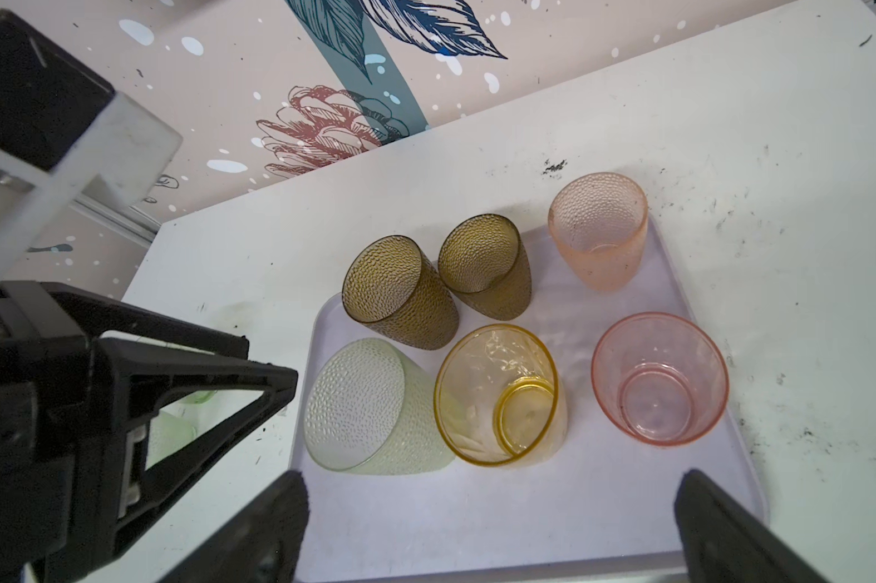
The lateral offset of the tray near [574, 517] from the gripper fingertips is 6 cm to the right.
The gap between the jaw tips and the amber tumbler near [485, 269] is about 28 cm.
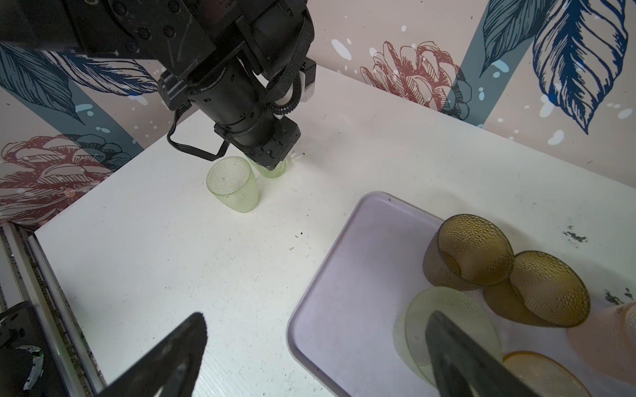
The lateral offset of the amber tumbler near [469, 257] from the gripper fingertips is 21 cm to the right.
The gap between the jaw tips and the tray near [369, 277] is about 26 cm.
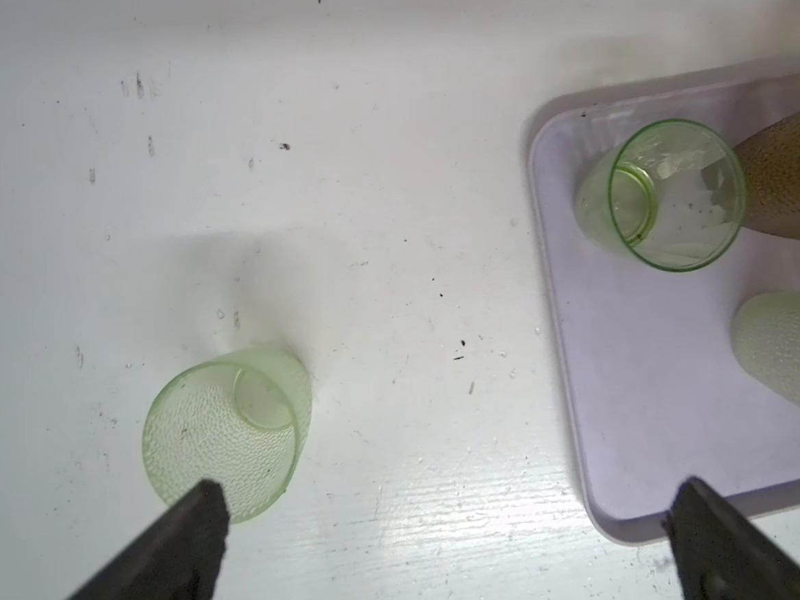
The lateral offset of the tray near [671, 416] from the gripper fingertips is 15 cm to the right.
